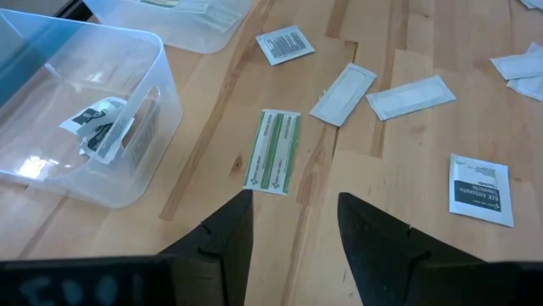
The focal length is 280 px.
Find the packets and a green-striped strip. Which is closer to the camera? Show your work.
Packets: pixel (480, 190), depth ~ 23.6 cm
Green-striped strip: pixel (273, 152), depth ~ 26.1 cm
Compare the depths: 23.6 < 26.1
Closer to the camera: packets
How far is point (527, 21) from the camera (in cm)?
34.4
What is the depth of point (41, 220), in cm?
23.5
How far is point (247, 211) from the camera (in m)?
0.088
